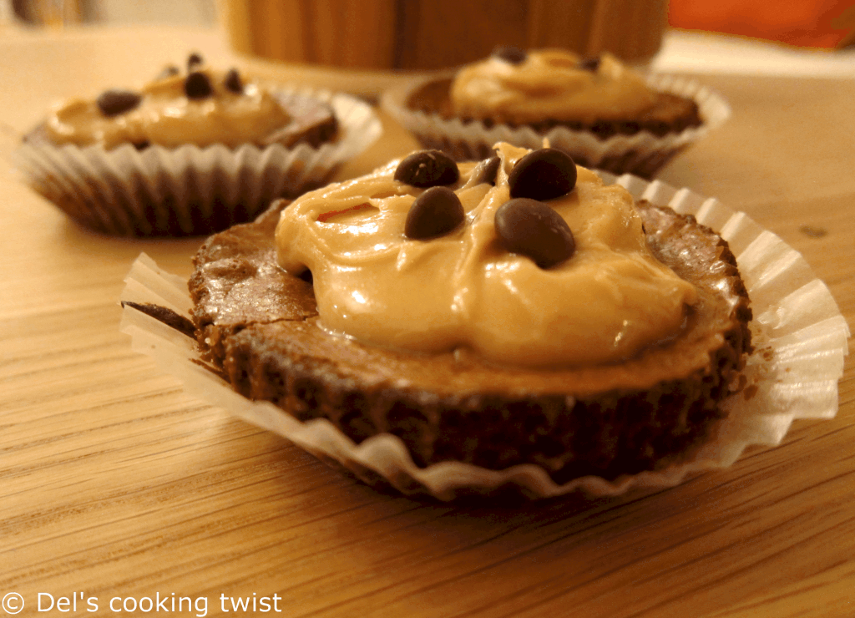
The chocolate brownie cupcake at <481, 316>, length end to end? Roughly is fine.
6 centimeters
How far is the white paper cupcake liner at <752, 414> from me, looking through this camera? Roughly is fine.
14 centimeters
The white paper cupcake liner at <752, 414> — how long is it? Roughly is fine.
8 centimeters
distance from camera to the creamy peanut butter swirl at <482, 274>? Roughly is fine.
13 centimeters
Could you tell me how long the creamy peanut butter swirl at <482, 274> is in the real world? Roughly is fine.
5 centimeters
